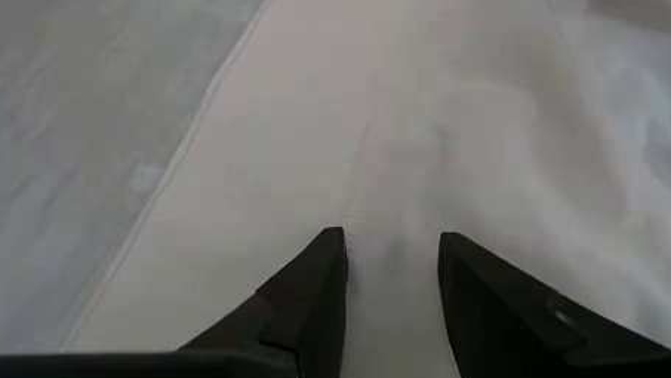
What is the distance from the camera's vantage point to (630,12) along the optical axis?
0.145m

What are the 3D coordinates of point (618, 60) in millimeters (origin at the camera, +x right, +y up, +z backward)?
(83, 38, -137)

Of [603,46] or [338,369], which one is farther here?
[603,46]

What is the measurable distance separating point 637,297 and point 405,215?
0.194ft

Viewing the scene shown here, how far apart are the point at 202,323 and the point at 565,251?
0.087 m

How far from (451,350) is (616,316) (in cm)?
4.2

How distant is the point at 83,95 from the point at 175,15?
3.5 centimetres

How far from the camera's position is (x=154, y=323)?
0.351 ft

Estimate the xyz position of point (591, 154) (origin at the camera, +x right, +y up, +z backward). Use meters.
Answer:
(0.068, 0.009, -0.124)

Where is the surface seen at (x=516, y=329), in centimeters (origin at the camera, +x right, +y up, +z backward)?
(2.5, -2.0, -6.7)

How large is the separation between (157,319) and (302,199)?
0.043 m

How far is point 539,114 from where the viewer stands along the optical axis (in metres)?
0.129

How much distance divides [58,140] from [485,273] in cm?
10.8

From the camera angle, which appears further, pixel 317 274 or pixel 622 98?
pixel 622 98

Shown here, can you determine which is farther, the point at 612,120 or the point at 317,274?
the point at 612,120

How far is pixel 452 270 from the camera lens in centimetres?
9.3

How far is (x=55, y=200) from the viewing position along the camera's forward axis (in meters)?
0.117

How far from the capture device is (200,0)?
0.142 metres

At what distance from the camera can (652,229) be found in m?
0.118

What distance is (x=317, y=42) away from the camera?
13.7cm

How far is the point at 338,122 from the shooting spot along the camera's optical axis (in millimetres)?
128
